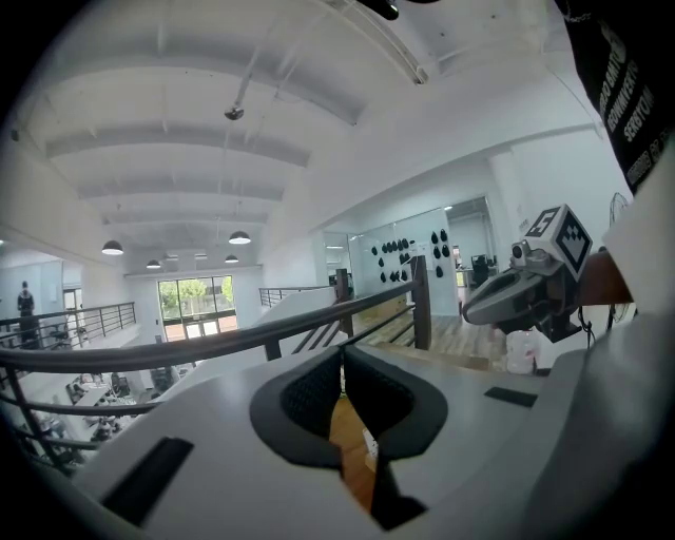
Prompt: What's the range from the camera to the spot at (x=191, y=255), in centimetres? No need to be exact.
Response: Close to 443cm.

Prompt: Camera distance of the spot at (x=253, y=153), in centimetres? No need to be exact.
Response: Looks like 243cm.

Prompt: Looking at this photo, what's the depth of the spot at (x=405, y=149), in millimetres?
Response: That's 1643mm.

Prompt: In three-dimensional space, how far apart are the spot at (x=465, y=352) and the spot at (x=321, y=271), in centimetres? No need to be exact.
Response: Roughly 320cm in a straight line.

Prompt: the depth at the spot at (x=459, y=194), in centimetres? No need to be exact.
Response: Close to 244cm.

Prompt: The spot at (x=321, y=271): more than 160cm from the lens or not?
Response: Yes.

